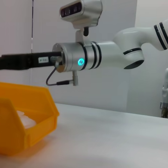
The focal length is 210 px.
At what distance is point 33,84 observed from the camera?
0.874 m

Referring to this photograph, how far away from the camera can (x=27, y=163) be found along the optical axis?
40.1 cm

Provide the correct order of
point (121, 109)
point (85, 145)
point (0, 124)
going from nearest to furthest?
point (0, 124) → point (85, 145) → point (121, 109)

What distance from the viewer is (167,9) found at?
2.249 meters

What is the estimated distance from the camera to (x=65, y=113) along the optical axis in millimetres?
725

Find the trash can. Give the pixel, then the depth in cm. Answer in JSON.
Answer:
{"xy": [19, 122], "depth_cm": 38.7}

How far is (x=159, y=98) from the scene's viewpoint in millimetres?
2373

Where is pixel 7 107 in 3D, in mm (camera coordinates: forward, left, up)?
(391, 139, -42)

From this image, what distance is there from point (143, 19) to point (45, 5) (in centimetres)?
174.0

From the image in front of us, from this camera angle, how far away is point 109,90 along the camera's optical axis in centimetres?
80.2

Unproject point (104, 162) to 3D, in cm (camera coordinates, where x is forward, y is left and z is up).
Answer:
(41.6, -3.9, -15.4)

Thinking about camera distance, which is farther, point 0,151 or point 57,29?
point 57,29

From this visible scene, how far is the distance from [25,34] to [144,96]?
187.1 cm

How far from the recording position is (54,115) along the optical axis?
49.3 centimetres

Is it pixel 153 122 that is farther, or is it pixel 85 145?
pixel 153 122

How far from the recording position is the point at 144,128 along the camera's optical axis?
0.622 metres

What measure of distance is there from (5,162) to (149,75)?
7.146ft

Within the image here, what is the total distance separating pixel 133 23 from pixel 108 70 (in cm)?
18.9
